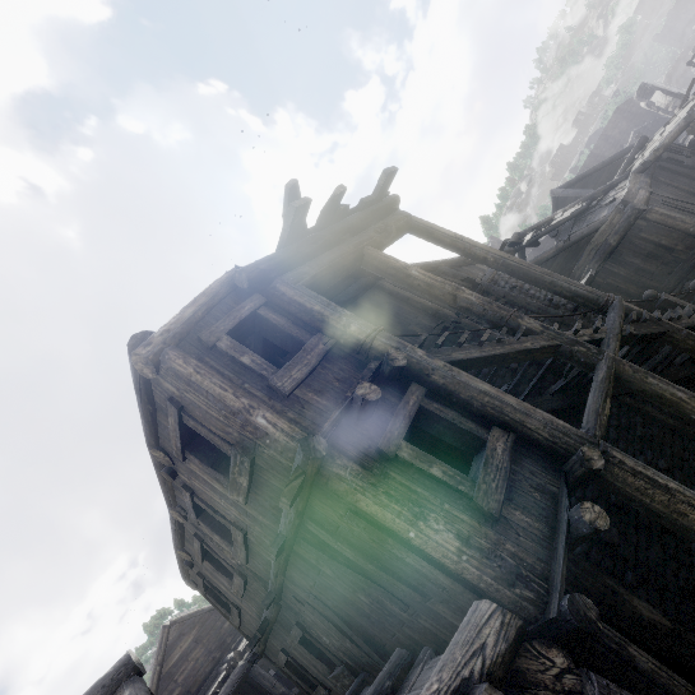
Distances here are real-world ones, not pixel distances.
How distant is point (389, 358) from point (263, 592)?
5.78 m

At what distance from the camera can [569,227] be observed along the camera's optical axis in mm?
16551

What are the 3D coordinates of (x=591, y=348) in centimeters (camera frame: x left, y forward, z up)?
(-415, 684, -3)

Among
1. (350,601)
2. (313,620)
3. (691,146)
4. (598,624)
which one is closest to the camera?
(598,624)

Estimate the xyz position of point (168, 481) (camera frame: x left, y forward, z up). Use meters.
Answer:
(3.29, 7.49, -2.48)

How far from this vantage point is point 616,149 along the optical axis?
51.1 m

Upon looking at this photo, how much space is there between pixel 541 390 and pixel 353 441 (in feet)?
20.8

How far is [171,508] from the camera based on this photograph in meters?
8.18

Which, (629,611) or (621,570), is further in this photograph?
(621,570)

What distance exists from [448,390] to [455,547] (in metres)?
2.22

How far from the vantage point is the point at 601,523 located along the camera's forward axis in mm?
4009

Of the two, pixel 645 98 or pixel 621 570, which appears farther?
pixel 645 98

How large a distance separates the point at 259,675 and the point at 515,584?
52.8 feet

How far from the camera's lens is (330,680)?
8034mm

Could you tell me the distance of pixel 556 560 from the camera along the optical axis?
3950 mm

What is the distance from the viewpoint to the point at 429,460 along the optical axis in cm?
473

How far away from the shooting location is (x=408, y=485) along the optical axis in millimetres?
4511

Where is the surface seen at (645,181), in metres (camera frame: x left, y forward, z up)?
(-11.99, 16.44, 6.64)

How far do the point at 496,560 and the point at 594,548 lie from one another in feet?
12.8

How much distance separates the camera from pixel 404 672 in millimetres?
4449

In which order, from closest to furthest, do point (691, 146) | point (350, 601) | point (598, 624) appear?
point (598, 624) < point (350, 601) < point (691, 146)

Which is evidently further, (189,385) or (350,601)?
(350,601)

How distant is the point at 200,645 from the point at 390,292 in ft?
58.1
